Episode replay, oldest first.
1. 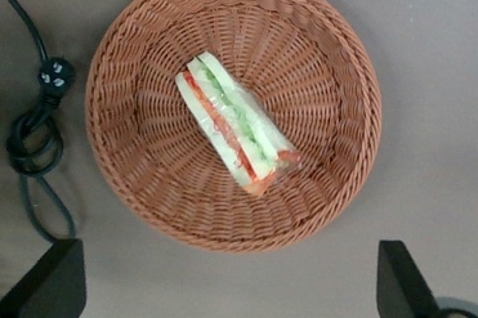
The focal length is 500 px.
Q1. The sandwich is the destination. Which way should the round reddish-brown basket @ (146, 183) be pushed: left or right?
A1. Right.

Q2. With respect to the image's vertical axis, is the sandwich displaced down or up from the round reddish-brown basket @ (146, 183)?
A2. Up.

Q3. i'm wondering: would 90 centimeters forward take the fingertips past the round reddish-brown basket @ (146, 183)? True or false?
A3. True.

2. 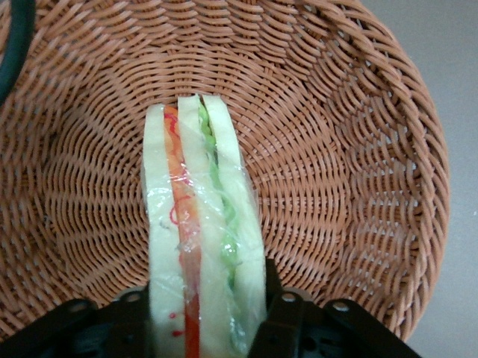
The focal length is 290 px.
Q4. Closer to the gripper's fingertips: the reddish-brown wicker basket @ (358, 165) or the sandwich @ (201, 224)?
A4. The sandwich.

